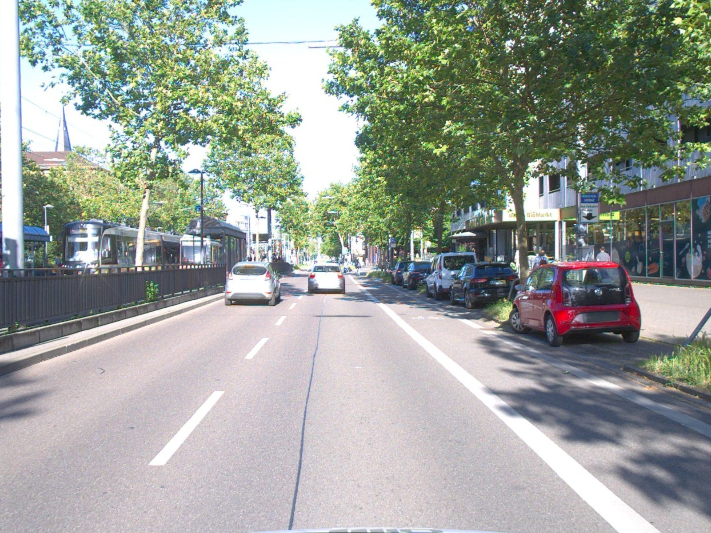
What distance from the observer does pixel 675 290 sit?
81.1ft

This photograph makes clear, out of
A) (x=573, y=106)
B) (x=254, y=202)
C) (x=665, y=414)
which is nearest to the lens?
(x=665, y=414)

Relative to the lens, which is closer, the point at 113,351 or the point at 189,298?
the point at 113,351

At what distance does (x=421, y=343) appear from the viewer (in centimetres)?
1333

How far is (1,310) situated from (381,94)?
10.1 meters

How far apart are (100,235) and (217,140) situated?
19.3 m

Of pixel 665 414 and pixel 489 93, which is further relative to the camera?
pixel 489 93

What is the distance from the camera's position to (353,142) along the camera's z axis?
20.6 meters

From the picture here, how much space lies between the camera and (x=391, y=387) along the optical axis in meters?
8.47

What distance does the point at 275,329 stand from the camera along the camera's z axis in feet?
51.4

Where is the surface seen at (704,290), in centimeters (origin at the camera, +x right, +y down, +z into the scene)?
(1149, 75, 2374)

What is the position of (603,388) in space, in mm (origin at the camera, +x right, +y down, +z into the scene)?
(2945, 1389, 8570)

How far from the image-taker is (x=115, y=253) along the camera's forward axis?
3910 centimetres

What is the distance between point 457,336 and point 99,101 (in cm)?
1576

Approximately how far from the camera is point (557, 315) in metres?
13.0

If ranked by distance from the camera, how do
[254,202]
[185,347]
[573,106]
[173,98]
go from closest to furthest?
[185,347] → [573,106] → [173,98] → [254,202]

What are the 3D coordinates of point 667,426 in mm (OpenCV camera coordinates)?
(2907, 1420, 6718)

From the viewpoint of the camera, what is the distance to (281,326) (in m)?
16.3

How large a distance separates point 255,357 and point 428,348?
124 inches

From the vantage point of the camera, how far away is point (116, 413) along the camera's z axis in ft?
23.1

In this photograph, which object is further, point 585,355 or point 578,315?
point 578,315

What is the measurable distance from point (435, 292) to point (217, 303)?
361 inches

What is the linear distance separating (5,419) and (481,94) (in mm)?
12503
